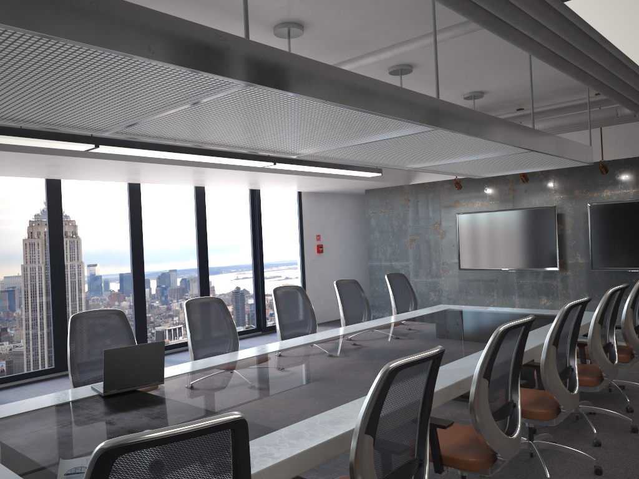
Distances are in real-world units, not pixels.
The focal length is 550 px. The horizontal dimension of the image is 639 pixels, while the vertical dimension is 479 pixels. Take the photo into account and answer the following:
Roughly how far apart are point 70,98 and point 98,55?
0.64 meters

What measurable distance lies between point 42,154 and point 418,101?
3744 mm

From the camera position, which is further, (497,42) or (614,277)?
(614,277)

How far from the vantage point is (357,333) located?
16.3ft

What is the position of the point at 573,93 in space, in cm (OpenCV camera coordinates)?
(327, -189, 713)

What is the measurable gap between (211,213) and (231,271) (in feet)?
3.41

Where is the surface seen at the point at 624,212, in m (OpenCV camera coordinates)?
(4.13, -0.36, 7.50)

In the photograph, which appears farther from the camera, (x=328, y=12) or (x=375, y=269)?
(x=375, y=269)

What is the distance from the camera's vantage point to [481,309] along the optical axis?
245 inches

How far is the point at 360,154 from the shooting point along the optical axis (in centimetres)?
471

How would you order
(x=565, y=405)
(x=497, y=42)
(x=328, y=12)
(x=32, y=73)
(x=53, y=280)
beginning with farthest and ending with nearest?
(x=53, y=280) > (x=497, y=42) > (x=328, y=12) > (x=565, y=405) > (x=32, y=73)

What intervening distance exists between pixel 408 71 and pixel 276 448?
4.45 m

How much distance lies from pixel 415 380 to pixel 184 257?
271 inches

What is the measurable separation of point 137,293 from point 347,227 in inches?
191

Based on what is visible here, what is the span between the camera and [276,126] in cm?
342

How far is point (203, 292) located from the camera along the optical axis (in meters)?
8.89

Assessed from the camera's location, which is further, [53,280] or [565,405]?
[53,280]

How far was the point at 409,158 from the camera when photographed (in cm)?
508

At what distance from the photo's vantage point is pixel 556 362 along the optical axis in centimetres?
364

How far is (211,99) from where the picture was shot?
8.89 ft

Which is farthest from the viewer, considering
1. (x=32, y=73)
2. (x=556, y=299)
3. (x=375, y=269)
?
(x=375, y=269)

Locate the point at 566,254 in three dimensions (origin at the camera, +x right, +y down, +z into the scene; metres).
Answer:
(3.63, 0.23, 8.15)

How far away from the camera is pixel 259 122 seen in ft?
10.7
